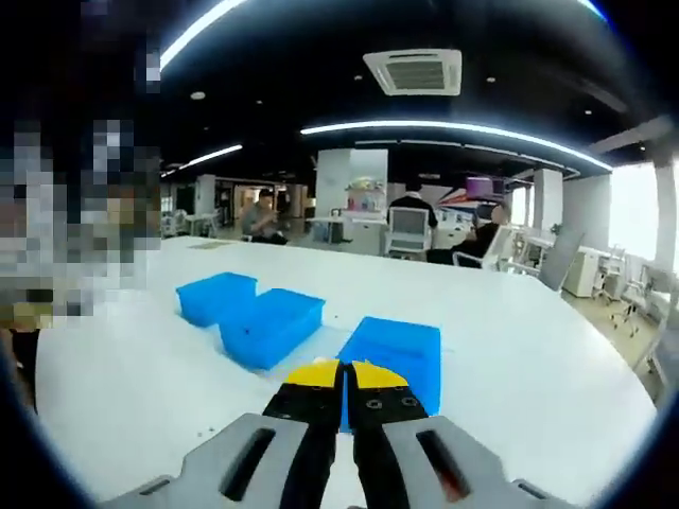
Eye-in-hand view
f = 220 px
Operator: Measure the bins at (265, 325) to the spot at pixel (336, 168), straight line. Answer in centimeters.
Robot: It's about 461.6 cm.
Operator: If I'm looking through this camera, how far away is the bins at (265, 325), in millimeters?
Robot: I'd estimate 396 mm.
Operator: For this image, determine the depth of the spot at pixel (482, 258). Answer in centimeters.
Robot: It's about 169.8 cm away.
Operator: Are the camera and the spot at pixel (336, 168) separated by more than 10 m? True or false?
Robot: false
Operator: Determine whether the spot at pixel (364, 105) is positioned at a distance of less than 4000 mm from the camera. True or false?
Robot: true
